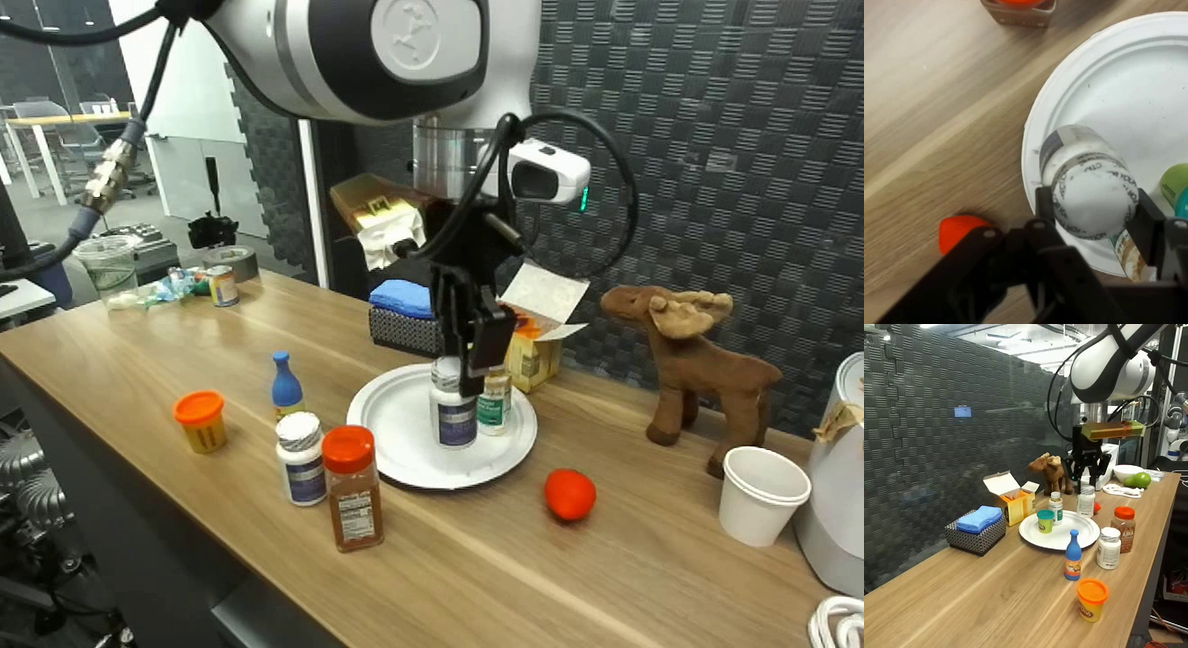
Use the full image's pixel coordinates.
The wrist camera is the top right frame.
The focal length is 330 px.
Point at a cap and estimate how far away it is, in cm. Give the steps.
Pixel: (1095, 196)
Edge pixels: (1052, 198), (1137, 198)
Span in the image = 1137 - 1052 = 85 px
Physical span ≈ 3.9 cm
Depth = focal length × physical span / span in the image = 330 × 3.9 / 85 = 15.1 cm
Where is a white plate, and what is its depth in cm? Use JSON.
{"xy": [1177, 103], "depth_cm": 26.5}
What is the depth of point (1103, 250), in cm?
29.3
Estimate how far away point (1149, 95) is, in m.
0.263
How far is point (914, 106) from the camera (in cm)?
26.7
